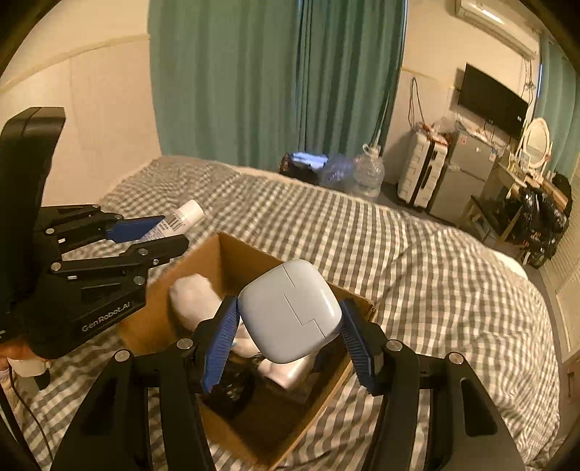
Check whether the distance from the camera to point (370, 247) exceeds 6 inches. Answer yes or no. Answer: yes
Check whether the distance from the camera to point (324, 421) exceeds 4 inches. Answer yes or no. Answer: yes
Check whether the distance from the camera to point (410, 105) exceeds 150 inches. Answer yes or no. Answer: no
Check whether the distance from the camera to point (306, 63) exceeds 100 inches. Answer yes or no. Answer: no
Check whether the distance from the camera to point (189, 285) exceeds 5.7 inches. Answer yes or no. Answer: yes
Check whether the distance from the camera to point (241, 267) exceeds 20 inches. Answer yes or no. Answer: no
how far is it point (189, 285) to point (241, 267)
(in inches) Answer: In the real scene, point (189, 285) and point (241, 267) are separated by 3.3 inches, point to point.
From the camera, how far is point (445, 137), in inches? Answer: The depth of point (445, 137) is 53.3 inches.
